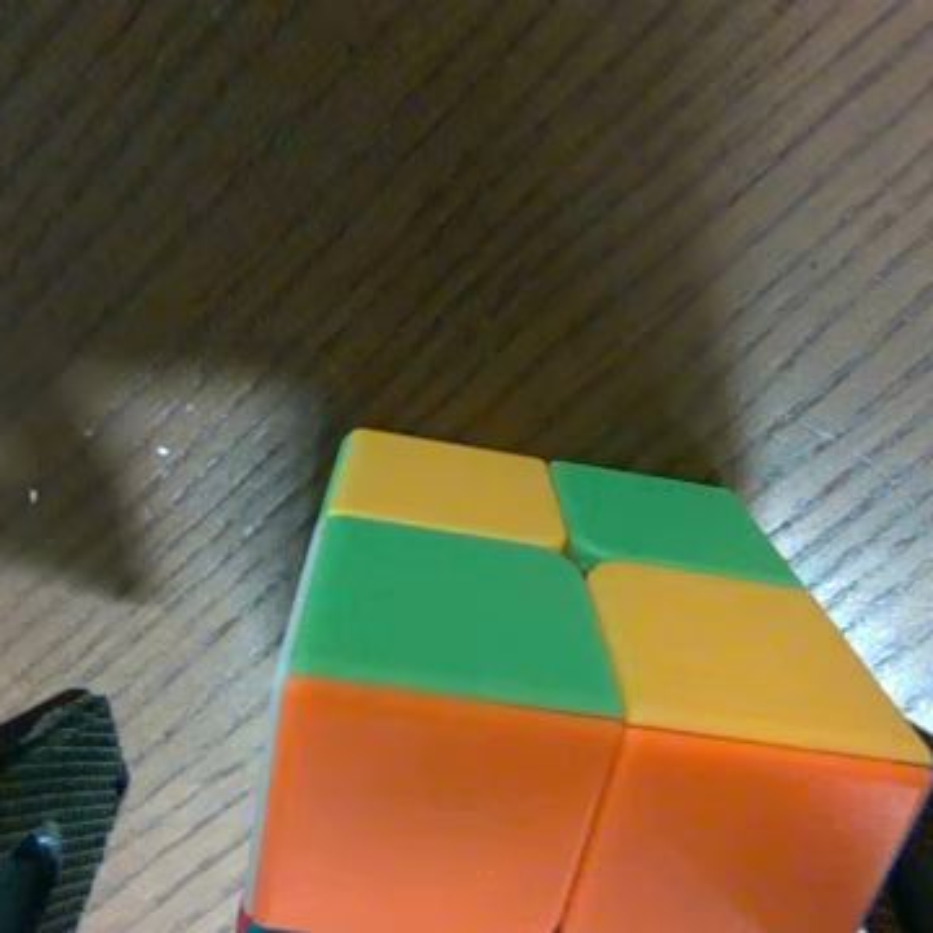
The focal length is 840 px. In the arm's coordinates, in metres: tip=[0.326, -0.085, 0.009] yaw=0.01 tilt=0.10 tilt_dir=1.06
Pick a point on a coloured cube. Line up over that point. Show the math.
Coloured cube: at (607, 750)
Where the gripper would land: (460, 659)
Offset right in the picture ≈ 0.008 m
Offset up in the picture ≈ 0.026 m (as if seen from straight overhead; perspective puts the point's pixel below the landing spot)
Picture right, in the arm's axes = (cos(yaw), sin(yaw)) = (cos(0.01), sin(0.01)) = (1.000, 0.010)
Picture up, in the arm's axes = (-sin(yaw), cos(yaw)) = (-0.010, 1.000)
Move = offset right × picture right + offset up × picture up = 0.008 × (1.000, 0.010) + 0.026 × (-0.010, 1.000) = (0.008, 0.026) m
New position = tip + move = (0.326, -0.085) + (0.008, 0.026) = (0.334, -0.059) m
Distance to move = √(0.008² + 0.026²) = 0.027 m
Already lined up (within 0.02 m)? 0.027 ≥ 0.02, so no
